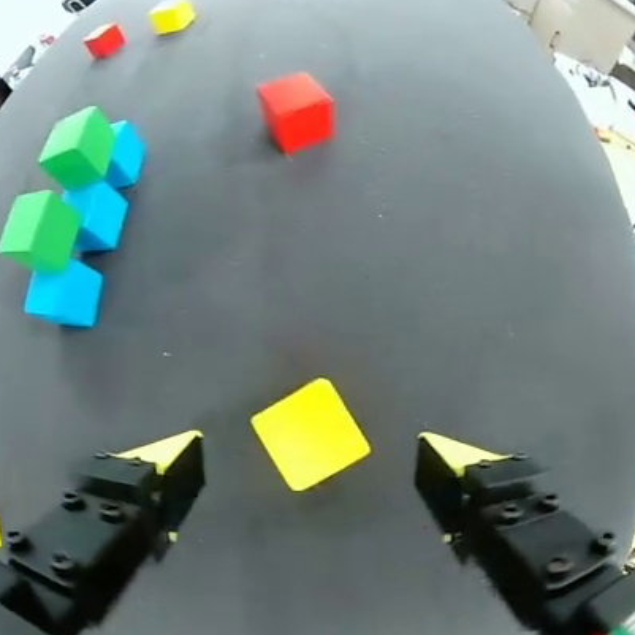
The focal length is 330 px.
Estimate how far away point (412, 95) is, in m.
0.176
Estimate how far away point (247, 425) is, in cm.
13.9
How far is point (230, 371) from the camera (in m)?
0.145
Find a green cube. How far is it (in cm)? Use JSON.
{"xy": [76, 152], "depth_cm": 11.6}
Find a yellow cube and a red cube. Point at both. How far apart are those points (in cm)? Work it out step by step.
Yellow cube: at (309, 433), depth ≈ 10.8 cm
Red cube: at (298, 108), depth ≈ 14.0 cm
Gap across the image ≈ 14.0 cm
Depth gap = 14.0 − 10.8 = 3.2 cm
Straight-line distance = √(gap across the image² + depth gap²) = √(14.0² + 3.2²) = 14.4 cm
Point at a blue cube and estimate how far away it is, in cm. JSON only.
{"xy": [62, 298], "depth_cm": 12.9}
